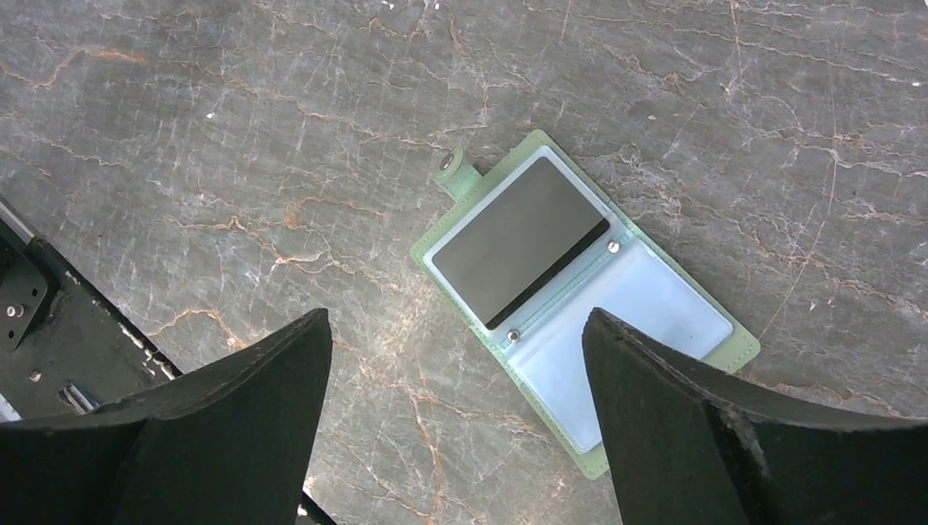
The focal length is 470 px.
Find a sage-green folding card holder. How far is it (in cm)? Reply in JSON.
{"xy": [623, 278], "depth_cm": 23.9}
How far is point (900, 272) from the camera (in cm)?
21.5
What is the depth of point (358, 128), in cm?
30.1
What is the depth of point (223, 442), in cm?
8.0
